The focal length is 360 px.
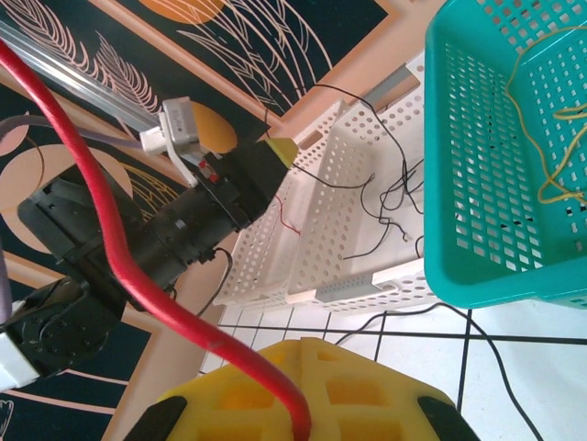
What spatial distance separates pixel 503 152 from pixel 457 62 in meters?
0.109

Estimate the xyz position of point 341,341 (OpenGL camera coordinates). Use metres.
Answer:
(0.057, -0.138, -0.426)

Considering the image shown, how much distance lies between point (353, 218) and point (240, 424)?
1.507ft

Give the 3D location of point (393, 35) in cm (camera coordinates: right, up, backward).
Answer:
(14.5, 27.5, -52.3)

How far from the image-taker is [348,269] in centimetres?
47.1

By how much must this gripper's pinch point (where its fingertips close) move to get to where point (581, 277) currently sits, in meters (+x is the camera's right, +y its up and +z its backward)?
(0.120, 0.012, -0.058)

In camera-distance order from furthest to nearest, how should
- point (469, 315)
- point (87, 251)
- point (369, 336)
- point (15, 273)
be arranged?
point (15, 273) → point (369, 336) → point (469, 315) → point (87, 251)

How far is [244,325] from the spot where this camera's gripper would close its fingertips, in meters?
0.617

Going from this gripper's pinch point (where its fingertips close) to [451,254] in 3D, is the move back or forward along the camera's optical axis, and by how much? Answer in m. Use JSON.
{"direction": "forward", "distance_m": 0.131}

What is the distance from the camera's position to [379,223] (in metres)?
0.471

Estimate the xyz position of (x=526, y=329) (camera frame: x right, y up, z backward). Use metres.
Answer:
(0.169, -0.076, -0.260)

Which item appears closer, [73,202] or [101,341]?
[73,202]

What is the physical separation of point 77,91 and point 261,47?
1.614 feet

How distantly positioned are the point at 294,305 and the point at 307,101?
384 millimetres

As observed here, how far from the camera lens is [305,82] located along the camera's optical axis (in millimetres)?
650

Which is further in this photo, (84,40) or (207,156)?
(84,40)

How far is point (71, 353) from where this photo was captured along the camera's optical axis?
28.4 centimetres

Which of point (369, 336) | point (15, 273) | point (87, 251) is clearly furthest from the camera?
point (15, 273)

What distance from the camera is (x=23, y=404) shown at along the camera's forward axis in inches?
26.06

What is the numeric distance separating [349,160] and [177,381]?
24.32 inches

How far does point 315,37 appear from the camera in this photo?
566 millimetres

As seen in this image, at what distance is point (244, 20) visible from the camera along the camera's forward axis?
1.899 ft

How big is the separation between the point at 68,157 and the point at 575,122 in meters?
0.887

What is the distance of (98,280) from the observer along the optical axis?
0.937 feet

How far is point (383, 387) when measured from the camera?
6.7 centimetres

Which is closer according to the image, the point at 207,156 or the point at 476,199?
the point at 476,199

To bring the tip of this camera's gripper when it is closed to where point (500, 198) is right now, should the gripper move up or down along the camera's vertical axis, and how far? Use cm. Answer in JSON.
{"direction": "up", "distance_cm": 5.4}
